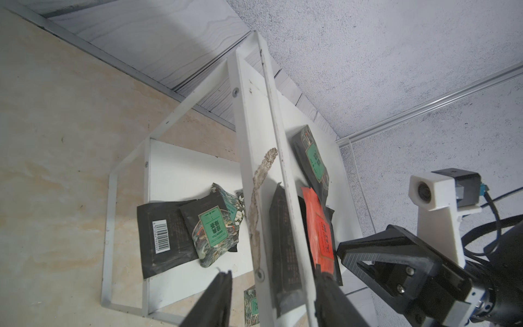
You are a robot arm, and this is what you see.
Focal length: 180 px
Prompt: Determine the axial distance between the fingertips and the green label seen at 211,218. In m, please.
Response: 0.154

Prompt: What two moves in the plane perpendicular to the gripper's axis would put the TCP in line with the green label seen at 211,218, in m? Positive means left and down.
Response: (+0.085, +0.093)

